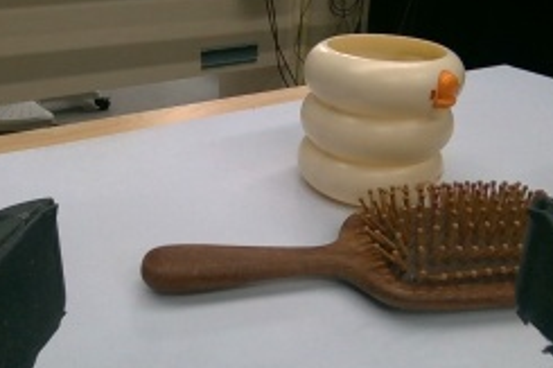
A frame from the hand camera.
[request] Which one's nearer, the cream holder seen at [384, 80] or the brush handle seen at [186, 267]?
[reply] the brush handle
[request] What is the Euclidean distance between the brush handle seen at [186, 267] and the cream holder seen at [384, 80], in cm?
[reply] 15.6 cm
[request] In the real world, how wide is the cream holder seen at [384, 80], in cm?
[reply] 9.5 cm
